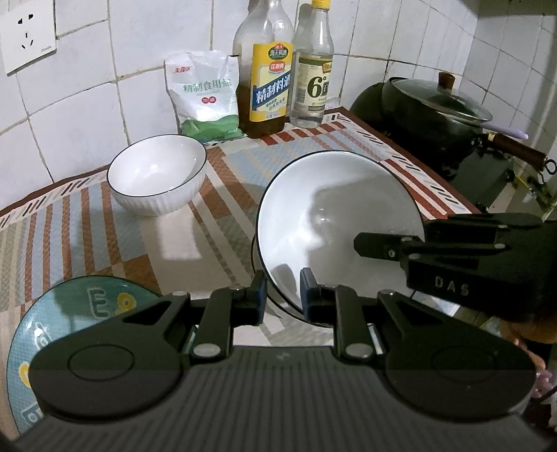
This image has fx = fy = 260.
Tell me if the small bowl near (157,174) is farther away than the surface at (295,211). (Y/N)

Y

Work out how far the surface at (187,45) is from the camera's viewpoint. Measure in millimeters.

The surface at (187,45) sits about 303 mm away.

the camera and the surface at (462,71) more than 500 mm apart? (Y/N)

Y

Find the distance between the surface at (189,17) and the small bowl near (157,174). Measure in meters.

Close to 0.232 m.

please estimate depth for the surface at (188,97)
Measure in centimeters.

Roughly 33.9 cm from the viewpoint.

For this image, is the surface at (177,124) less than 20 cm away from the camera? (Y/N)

N

